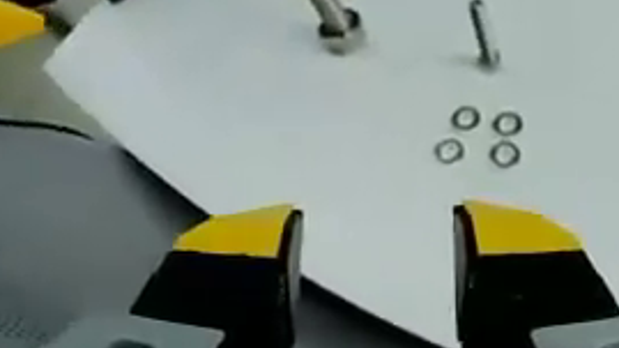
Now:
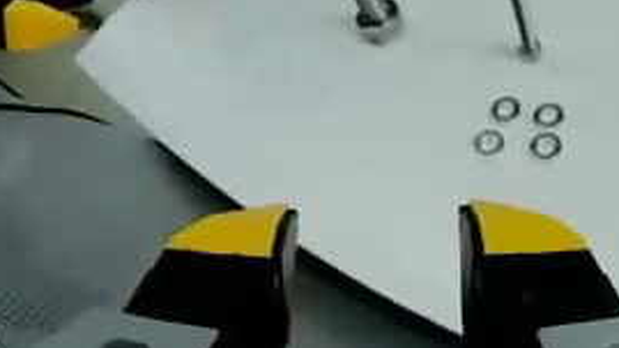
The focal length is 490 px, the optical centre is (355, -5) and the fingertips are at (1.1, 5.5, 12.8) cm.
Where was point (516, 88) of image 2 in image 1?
[476, 98]
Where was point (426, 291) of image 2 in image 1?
[393, 299]
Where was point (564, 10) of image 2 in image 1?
[526, 20]
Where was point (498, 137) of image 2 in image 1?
[458, 145]
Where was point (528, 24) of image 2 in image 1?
[487, 35]
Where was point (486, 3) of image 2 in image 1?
[447, 15]
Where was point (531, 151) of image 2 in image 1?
[490, 160]
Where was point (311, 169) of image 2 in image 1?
[277, 176]
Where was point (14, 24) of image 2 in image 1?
out of view
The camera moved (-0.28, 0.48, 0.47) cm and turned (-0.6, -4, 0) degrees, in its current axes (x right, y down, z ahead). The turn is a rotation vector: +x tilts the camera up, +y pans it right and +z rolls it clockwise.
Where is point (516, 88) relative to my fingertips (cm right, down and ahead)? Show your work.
Same point in image 1: (476, 98)
Lens distortion: small
Corrected for the turn = (476, 98) rotated by (0.6, 4, 0) degrees = (513, 95)
Disparity in y = 95 - 88 = 7 px, too small to triangulate
Estimated depth ~ 30.2 cm
Right of the camera ~ 10.5 cm
Down from the camera ~ 6.1 cm
From the fingertips = (right, down, depth) - fingertips = (10.5, 6.1, 30.2) - (1.1, 5.5, 12.8) = (9.4, 0.6, 17.4) cm
Between the fingers? no
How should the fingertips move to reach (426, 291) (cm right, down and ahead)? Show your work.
Same point in image 1: (393, 299)
Lens distortion: too large to triangulate
Estimated depth ~ 22.7 cm
Right of the camera ~ 3.9 cm
Down from the camera ~ 16.0 cm
From the fingertips = (right, down, depth) - fingertips = (3.9, 16.0, 22.7) - (1.1, 5.5, 12.8) = (2.8, 10.5, 9.9) cm
Between the fingers? no
